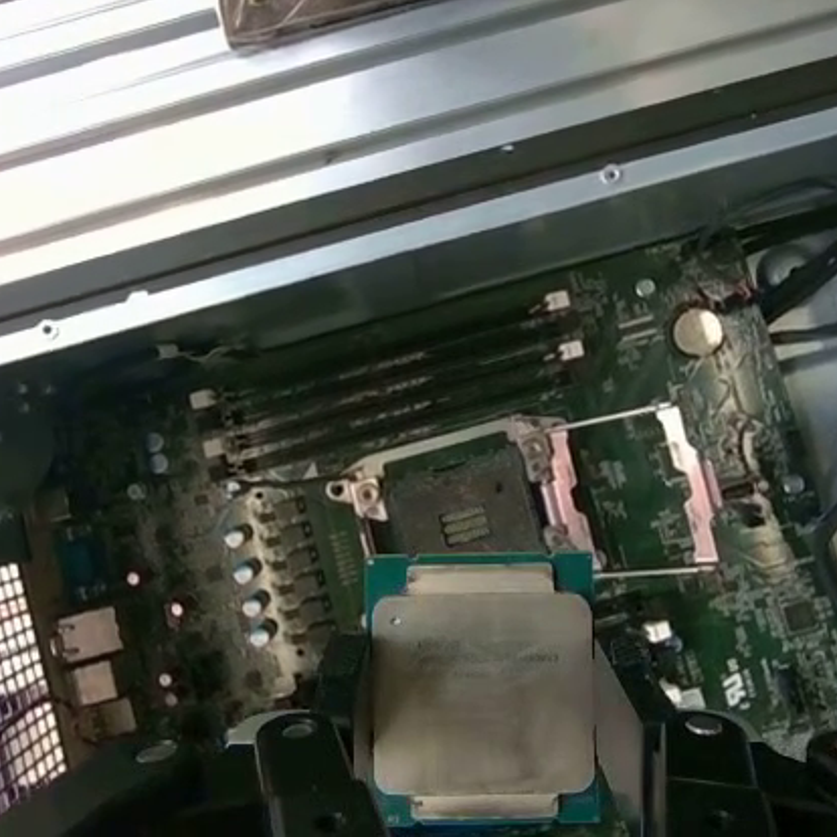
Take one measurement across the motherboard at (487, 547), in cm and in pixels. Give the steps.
Real size ≈ 30.2 cm
Opposite edges: (60, 634), (811, 482)
Size in the image = √((811 − 60)² + (634 − 482)²) = 766 px
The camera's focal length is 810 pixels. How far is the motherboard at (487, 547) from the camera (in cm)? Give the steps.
Distance from the camera = focal length × real size ÷ size in the image = 810 × 30.2 ÷ 766 = 31.9 cm
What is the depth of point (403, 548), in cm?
32.6
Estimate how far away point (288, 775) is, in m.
0.097
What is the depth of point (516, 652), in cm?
15.4
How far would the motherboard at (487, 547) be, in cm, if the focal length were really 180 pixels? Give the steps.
Distance from the camera = focal length × real size ÷ size in the image = 180 × 30.2 ÷ 766 = 7.1 cm
